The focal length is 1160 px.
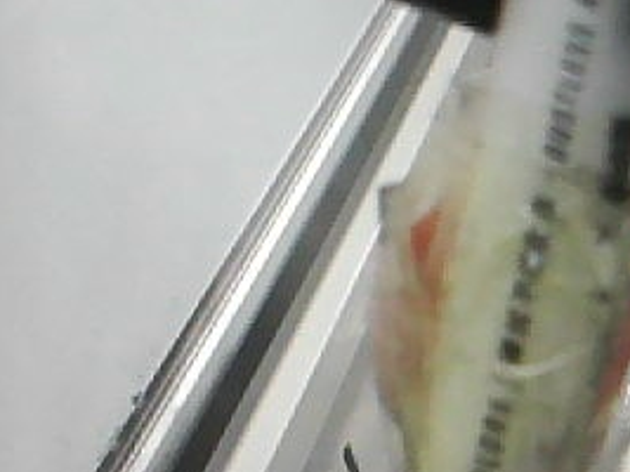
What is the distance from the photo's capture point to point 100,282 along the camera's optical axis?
275 millimetres

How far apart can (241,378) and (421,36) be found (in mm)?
180

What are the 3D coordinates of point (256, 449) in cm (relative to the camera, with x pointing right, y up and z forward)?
(-1.7, -6.2, 33.7)

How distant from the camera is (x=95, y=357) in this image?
0.272 metres

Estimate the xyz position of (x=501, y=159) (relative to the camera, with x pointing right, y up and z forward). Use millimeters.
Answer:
(15, 6, 96)

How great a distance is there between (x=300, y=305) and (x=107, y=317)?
0.348 feet

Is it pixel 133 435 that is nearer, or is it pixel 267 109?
pixel 133 435

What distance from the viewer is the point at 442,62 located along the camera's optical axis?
482 mm

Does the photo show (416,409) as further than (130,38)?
No

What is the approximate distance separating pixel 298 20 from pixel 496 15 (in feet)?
0.897

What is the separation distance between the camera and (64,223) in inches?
10.41

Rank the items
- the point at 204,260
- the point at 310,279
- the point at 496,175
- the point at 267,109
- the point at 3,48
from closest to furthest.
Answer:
1. the point at 496,175
2. the point at 3,48
3. the point at 204,260
4. the point at 267,109
5. the point at 310,279

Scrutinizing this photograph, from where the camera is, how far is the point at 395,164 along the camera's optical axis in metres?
0.433

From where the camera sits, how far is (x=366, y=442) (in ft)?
1.395

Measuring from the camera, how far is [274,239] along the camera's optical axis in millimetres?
342

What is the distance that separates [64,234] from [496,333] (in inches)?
7.17

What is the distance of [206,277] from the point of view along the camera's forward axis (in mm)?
315

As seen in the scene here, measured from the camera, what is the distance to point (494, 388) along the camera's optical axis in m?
0.097

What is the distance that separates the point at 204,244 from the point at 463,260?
0.221 metres

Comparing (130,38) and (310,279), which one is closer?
(130,38)

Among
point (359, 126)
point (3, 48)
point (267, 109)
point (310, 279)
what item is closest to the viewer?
point (3, 48)

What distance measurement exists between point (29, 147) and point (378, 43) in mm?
189

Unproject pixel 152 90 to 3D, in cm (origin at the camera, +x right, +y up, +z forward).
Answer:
(-4.0, 3.6, 29.5)
